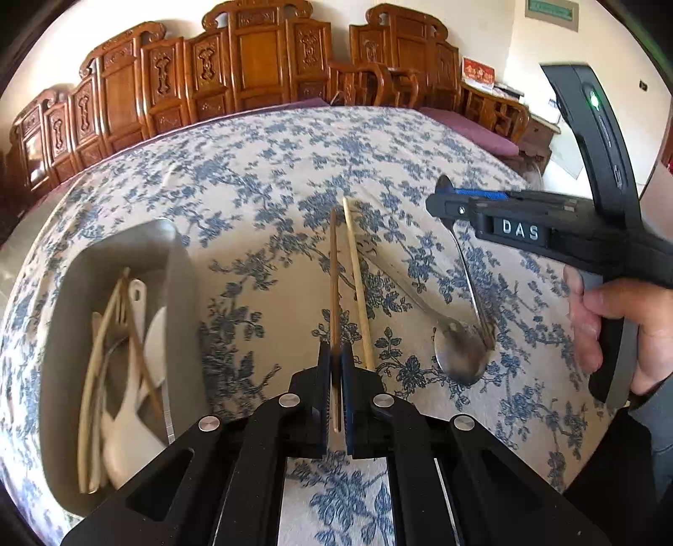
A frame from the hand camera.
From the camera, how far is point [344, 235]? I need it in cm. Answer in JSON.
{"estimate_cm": 23.7}

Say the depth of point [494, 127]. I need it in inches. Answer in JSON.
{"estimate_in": 39.5}

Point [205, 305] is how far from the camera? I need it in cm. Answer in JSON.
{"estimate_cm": 18.3}

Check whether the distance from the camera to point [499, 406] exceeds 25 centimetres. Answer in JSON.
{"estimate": false}

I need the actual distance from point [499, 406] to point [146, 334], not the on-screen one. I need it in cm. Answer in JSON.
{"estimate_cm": 26.7}

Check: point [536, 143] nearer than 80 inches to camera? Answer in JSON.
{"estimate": true}

